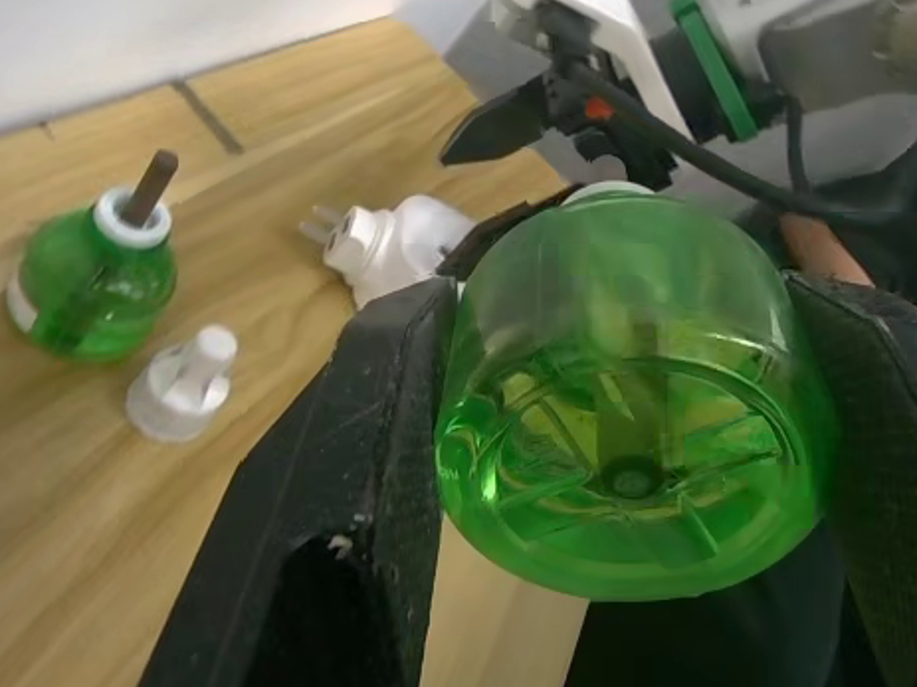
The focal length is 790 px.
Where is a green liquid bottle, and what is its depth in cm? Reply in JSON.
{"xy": [620, 363], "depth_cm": 7.7}
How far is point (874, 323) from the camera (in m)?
0.078
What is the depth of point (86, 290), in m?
0.236
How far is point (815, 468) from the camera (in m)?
0.083
